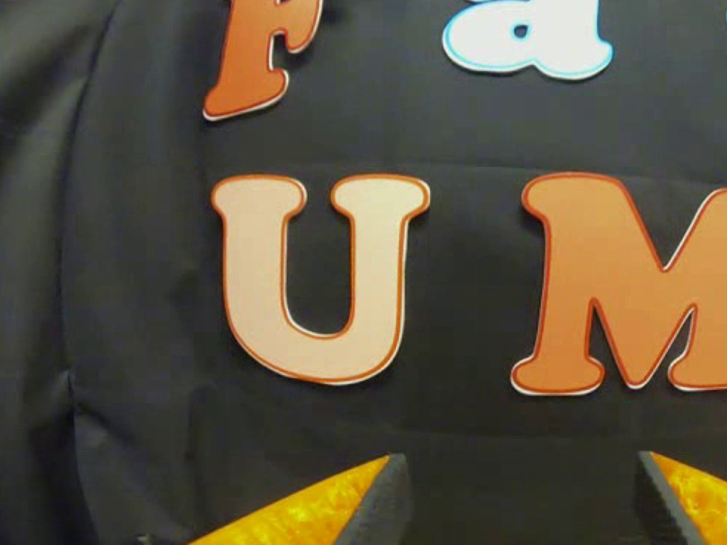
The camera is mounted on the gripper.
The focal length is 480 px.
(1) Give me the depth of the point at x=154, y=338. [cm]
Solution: ~70.9 cm.
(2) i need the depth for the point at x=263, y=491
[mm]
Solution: ~700 mm.
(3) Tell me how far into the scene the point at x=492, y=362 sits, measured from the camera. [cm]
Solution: ~60.7 cm.
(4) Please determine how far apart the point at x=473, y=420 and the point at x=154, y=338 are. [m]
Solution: ~0.511 m.
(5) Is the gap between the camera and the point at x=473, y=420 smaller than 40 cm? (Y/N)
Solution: N.
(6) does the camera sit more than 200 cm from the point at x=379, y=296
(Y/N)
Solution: N.
